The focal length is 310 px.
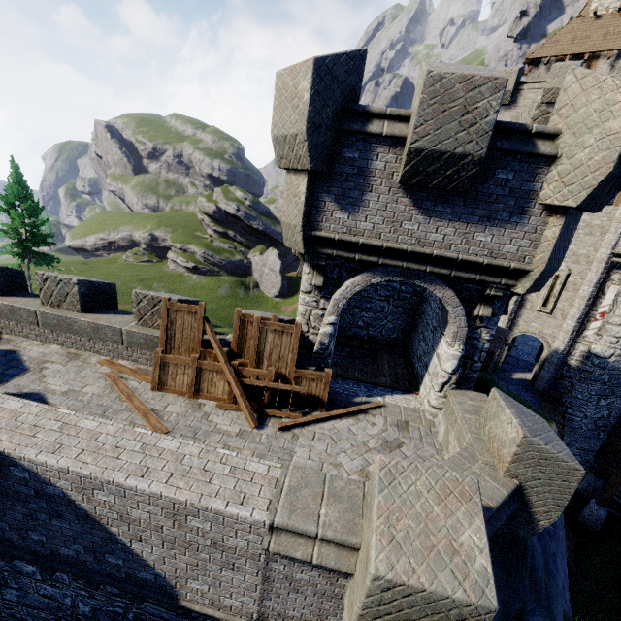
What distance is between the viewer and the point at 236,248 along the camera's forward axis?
6091 centimetres

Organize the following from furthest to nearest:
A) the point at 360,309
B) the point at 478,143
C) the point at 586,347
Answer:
the point at 586,347
the point at 360,309
the point at 478,143

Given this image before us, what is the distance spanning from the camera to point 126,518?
4781 millimetres

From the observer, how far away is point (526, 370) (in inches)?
822

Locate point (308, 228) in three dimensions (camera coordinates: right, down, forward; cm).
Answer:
(-5, -183, 695)

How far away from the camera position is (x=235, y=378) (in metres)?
7.50

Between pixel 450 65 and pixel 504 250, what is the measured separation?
368cm

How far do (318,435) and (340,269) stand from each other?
3987 millimetres

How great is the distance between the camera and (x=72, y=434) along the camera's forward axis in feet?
16.8

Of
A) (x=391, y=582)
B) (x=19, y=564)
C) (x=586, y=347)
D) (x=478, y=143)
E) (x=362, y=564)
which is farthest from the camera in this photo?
(x=586, y=347)

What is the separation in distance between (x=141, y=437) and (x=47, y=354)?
5743mm

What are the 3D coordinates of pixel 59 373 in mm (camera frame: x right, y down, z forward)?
(-6494, 1620, 8039)

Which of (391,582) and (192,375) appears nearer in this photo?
(391,582)

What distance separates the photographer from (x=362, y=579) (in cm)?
368

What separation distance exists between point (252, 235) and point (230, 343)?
189 ft

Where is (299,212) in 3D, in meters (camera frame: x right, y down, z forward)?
(-0.24, -2.14, 6.81)

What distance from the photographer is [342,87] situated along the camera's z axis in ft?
19.4

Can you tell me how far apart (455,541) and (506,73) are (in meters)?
25.4

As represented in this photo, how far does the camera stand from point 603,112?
518 cm

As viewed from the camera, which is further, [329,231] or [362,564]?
[329,231]

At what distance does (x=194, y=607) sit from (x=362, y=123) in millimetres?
9218

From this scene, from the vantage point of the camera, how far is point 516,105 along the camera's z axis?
19.5 meters

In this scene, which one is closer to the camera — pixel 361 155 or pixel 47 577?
pixel 361 155
